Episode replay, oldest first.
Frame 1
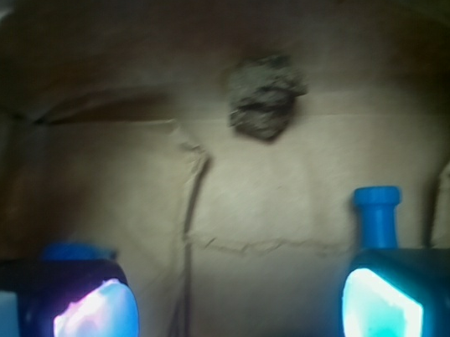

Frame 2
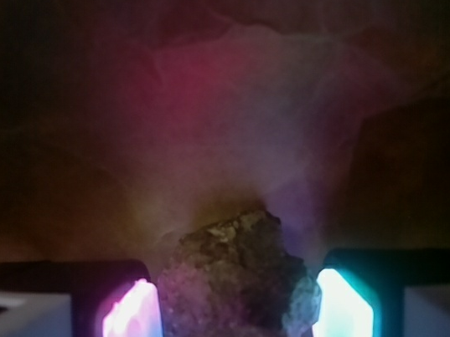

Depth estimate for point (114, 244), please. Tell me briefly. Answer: Point (114, 244) sits 7.6 cm from the camera.
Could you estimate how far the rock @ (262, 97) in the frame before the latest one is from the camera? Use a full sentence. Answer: Along the camera's viewing axis, the rock @ (262, 97) in the frame before the latest one is 11.1 cm out.
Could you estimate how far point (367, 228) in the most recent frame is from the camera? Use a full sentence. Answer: The z-distance from the camera to point (367, 228) in the most recent frame is 7.0 cm.
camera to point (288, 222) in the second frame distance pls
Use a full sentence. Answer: The picture puts point (288, 222) in the second frame at a depth of 7.1 cm.
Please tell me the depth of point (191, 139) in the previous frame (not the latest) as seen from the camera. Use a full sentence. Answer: Seen from the camera, point (191, 139) in the previous frame (not the latest) lies at a depth of 13.8 cm.
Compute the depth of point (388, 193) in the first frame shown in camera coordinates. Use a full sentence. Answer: The distance from the camera to point (388, 193) in the first frame shown is 10.2 cm.
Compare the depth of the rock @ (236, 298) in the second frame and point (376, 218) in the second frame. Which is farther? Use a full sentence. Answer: Given the rock @ (236, 298) in the second frame and point (376, 218) in the second frame, the farther one from the lens is point (376, 218) in the second frame.
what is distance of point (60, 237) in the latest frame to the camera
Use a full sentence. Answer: Measured from the camera, point (60, 237) in the latest frame is 7.4 cm away.
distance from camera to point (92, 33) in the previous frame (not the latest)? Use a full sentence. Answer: The depth at point (92, 33) in the previous frame (not the latest) is 11.1 cm.
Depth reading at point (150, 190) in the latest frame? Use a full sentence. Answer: The distance from the camera to point (150, 190) in the latest frame is 6.6 cm.
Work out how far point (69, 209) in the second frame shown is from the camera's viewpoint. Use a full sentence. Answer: Relative to the camera, point (69, 209) in the second frame shown sits at a depth of 6.8 cm.
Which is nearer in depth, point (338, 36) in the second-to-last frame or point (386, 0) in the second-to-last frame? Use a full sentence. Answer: Depth-wise, of point (338, 36) in the second-to-last frame and point (386, 0) in the second-to-last frame, the nearer is point (386, 0) in the second-to-last frame.
